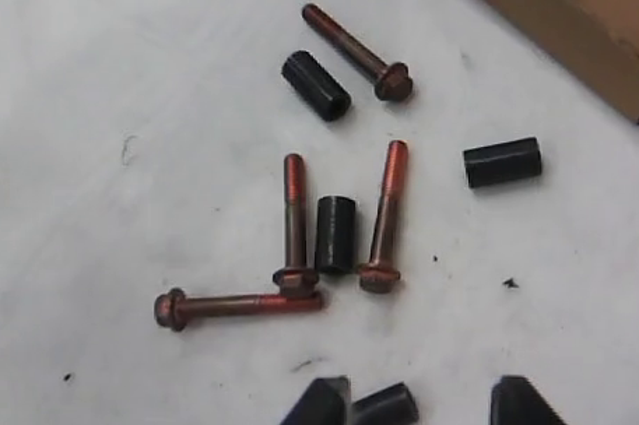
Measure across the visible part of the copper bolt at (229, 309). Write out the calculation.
Real size ≈ 7.5 cm
Endpoints: (154, 309), (320, 309)
Size in the image = 320 − 154 = 166 px
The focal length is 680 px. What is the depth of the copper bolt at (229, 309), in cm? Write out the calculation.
Distance = focal length × real size / size in the image = 680 × 7.5 / 166 = 30.7 cm
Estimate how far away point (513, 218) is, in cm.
31.7
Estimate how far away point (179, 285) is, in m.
0.329
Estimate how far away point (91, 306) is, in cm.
33.2
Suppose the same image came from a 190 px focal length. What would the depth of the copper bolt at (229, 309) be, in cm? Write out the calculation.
Distance = focal length × real size / size in the image = 190 × 7.5 / 166 = 8.6 cm
